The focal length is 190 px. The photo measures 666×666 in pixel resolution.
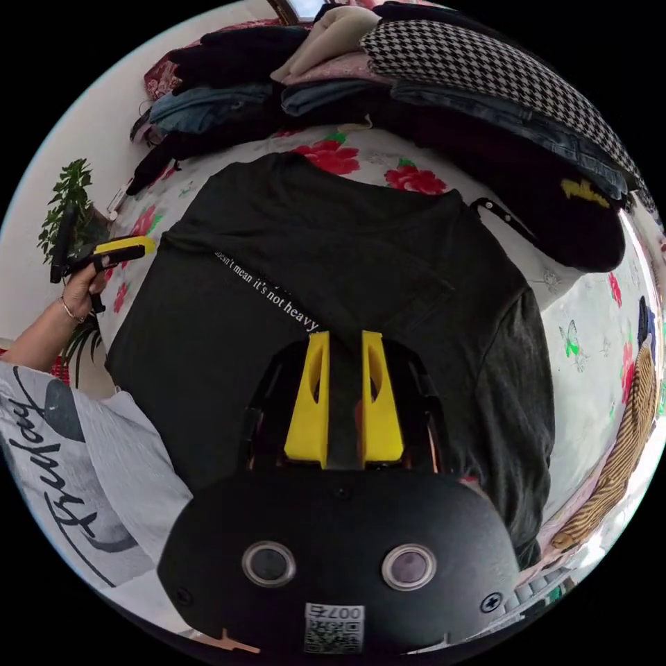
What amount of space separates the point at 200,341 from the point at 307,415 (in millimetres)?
217

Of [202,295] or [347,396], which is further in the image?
[202,295]

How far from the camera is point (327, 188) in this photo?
22.2 centimetres

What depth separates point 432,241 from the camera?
0.182m

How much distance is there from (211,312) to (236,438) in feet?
0.517

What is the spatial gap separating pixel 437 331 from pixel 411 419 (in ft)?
0.411

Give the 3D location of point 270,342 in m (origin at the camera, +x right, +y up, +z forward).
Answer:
(-0.065, -0.004, 0.194)

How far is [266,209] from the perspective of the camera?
0.229 meters

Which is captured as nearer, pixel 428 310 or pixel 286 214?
pixel 428 310

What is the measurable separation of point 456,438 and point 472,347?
3.37 inches

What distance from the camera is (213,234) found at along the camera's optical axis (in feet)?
0.779

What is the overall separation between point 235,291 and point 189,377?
0.132m

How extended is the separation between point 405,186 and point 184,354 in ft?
1.245

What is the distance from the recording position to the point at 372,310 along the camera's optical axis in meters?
0.182

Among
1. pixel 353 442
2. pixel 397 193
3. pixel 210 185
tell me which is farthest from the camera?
pixel 210 185

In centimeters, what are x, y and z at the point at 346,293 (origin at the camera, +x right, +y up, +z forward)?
(1.4, 4.5, 18.9)

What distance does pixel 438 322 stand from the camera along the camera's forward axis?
169 mm

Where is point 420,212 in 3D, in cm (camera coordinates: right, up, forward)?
(10.4, 14.8, 18.9)

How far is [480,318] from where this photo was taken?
0.159 m

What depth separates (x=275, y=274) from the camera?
0.206 meters

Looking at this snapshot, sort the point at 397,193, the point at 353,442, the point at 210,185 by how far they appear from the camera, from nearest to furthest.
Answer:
the point at 353,442 → the point at 397,193 → the point at 210,185

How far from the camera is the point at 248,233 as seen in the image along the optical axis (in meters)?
0.226

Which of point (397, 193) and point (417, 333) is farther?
point (397, 193)
